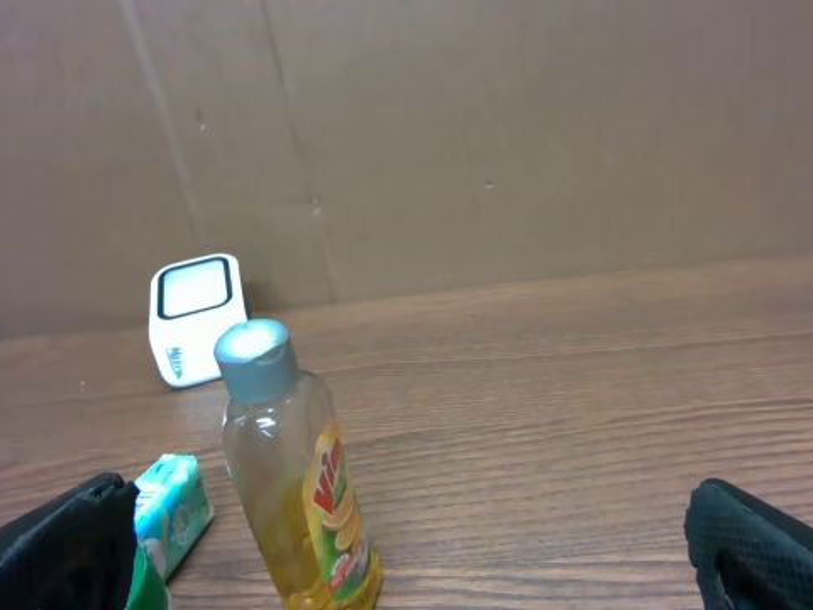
Would nudging the camera rightward bring the teal packet @ column 171, row 515 closer to the middle of the view?
no
Looking at this photo directly, which side of the picture is the teal packet @ column 171, row 515 on, left or right?
left
